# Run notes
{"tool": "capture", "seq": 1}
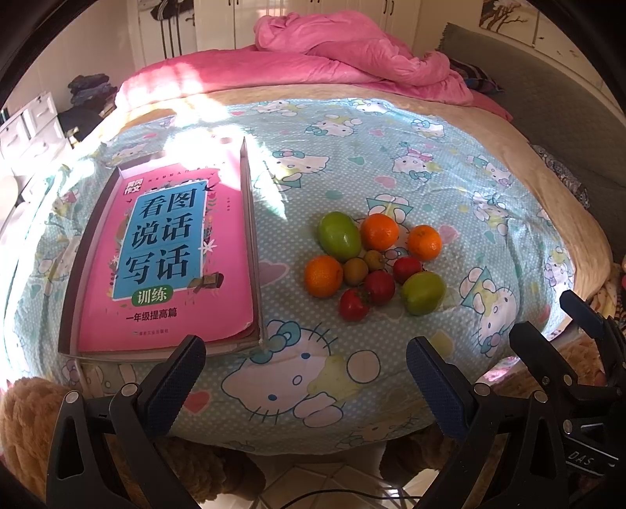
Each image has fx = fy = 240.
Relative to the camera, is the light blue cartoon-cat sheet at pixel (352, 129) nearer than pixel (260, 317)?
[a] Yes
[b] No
b
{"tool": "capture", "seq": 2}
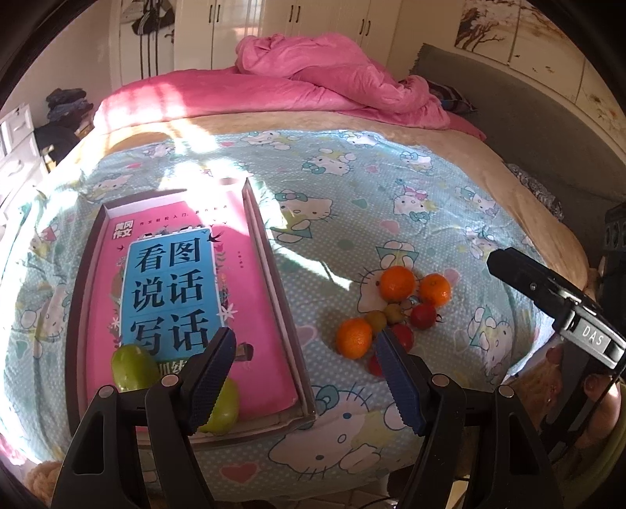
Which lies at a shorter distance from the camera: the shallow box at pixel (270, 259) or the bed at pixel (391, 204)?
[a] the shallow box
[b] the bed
a
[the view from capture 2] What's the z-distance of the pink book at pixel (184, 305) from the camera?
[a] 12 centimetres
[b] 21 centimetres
b
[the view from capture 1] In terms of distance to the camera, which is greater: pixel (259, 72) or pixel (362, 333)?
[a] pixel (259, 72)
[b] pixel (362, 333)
a
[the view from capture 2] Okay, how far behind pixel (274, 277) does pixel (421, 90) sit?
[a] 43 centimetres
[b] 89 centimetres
a
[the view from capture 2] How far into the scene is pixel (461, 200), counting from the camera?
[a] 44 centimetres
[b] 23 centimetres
a
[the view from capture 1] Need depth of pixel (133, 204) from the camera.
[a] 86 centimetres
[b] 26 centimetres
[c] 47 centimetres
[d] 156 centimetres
b
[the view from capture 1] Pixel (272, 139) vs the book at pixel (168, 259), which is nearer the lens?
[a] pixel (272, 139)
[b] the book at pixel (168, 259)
b
